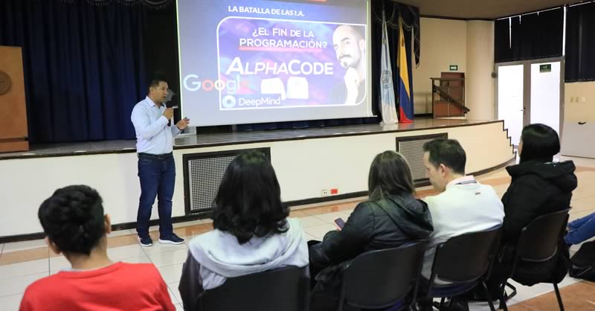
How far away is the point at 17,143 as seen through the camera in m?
4.36

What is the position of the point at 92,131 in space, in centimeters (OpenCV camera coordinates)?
(-247, -29, 557)

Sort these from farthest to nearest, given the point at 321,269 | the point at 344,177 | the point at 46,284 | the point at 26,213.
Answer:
the point at 344,177 > the point at 26,213 > the point at 321,269 > the point at 46,284

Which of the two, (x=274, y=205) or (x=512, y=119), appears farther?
(x=512, y=119)

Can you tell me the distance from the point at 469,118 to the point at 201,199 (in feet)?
22.1

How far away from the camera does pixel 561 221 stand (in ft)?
7.37

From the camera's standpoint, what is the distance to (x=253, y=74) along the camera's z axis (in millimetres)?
6051

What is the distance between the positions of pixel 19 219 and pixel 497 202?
4035 millimetres

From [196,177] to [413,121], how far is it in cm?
450

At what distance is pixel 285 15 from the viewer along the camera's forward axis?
20.5 ft

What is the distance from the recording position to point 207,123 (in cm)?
580

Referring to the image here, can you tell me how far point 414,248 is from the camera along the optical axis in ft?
6.03

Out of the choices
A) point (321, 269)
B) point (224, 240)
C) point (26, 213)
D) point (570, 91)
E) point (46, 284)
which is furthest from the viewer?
point (570, 91)

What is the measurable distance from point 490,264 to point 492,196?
0.34m

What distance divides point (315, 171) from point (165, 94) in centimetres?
221

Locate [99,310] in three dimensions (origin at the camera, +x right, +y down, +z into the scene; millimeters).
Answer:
(-527, 412, 1229)

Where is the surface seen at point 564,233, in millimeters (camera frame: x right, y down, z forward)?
(1344, 392, 2332)

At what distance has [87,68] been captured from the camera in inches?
215

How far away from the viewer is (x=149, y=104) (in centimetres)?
387

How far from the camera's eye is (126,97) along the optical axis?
18.7ft

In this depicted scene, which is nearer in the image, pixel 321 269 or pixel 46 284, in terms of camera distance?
pixel 46 284

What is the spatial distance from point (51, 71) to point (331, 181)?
3.49 m

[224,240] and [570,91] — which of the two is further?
[570,91]
